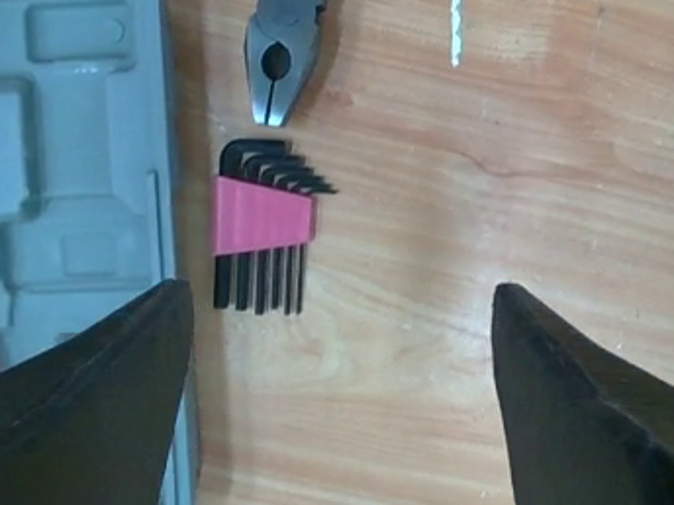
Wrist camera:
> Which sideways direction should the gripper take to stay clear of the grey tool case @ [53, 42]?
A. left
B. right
B
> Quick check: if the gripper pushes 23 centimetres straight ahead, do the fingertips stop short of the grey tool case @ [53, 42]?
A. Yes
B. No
B
